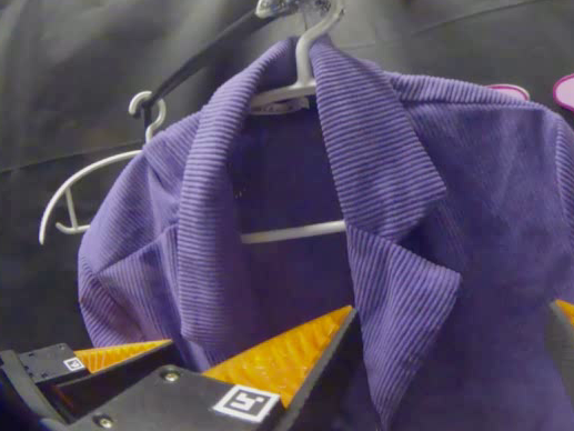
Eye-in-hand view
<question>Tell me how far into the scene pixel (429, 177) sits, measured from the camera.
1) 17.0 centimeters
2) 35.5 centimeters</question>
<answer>1)</answer>
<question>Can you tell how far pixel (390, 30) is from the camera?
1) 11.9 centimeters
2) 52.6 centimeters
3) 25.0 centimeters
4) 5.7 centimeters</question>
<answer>2)</answer>
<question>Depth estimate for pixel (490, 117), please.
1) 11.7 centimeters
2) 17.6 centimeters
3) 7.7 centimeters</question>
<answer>2)</answer>
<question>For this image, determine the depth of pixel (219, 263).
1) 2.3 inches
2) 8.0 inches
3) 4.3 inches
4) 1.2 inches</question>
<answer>2)</answer>
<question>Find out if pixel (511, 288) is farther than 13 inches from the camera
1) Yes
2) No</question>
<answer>2)</answer>
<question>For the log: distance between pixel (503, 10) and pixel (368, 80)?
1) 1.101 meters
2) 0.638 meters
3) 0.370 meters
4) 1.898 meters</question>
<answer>3)</answer>
